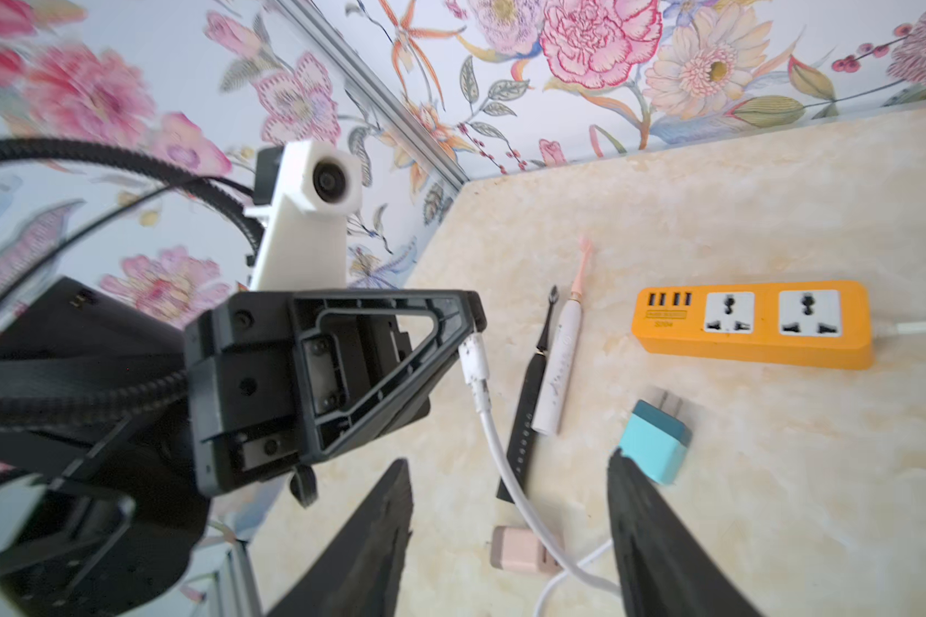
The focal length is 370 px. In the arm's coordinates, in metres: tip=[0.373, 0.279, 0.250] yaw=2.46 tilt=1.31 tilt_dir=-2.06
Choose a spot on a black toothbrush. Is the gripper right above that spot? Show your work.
Black toothbrush: at (521, 441)
Spot straight below the gripper: (731, 593)
Offset right in the image ≈ -0.141 m
Offset up in the image ≈ 0.112 m
Image right, in the arm's axes = (cos(yaw), sin(yaw)) = (cos(2.46), sin(2.46)) = (-0.777, 0.630)
Image up, in the arm's axes = (-sin(yaw), cos(yaw)) = (-0.630, -0.777)
Move = offset right × image right + offset up × image up = -0.141 × (-0.777, 0.630) + 0.112 × (-0.630, -0.777) = (0.039, -0.176) m
Goal = tip + move = (0.373, 0.279) + (0.039, -0.176) = (0.412, 0.103) m
Distance to move = √(0.039² + (-0.176)²) = 0.180 m
Lined up (within 0.02 m)? 0.180 ≥ 0.02, so no
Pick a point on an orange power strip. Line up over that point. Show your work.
Orange power strip: at (804, 324)
Spot straight below the gripper: (731, 593)
Offset right in the image ≈ 0.106 m
Offset up in the image ≈ 0.128 m
Image right, in the arm's axes = (cos(yaw), sin(yaw)) = (cos(2.46), sin(2.46)) = (-0.777, 0.630)
Image up, in the arm's axes = (-sin(yaw), cos(yaw)) = (-0.630, -0.777)
Move = offset right × image right + offset up × image up = 0.106 × (-0.777, 0.630) + 0.128 × (-0.630, -0.777) = (-0.163, -0.033) m
Goal = tip + move = (0.373, 0.279) + (-0.163, -0.033) = (0.210, 0.246) m
Distance to move = √((-0.163)² + (-0.033)²) = 0.166 m
Lined up before moving (within 0.02 m)? 0.166 ≥ 0.02, so no
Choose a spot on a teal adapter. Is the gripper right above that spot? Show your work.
Teal adapter: at (657, 436)
Spot straight below the gripper: (731, 593)
Offset right in the image ≈ -0.013 m
Offset up in the image ≈ 0.084 m
Image right, in the arm's axes = (cos(yaw), sin(yaw)) = (cos(2.46), sin(2.46)) = (-0.777, 0.630)
Image up, in the arm's axes = (-sin(yaw), cos(yaw)) = (-0.630, -0.777)
Move = offset right × image right + offset up × image up = -0.013 × (-0.777, 0.630) + 0.084 × (-0.630, -0.777) = (-0.043, -0.073) m
Goal = tip + move = (0.373, 0.279) + (-0.043, -0.073) = (0.330, 0.206) m
Distance to move = √((-0.043)² + (-0.073)²) = 0.085 m
Lined up (within 0.02 m)? 0.085 ≥ 0.02, so no
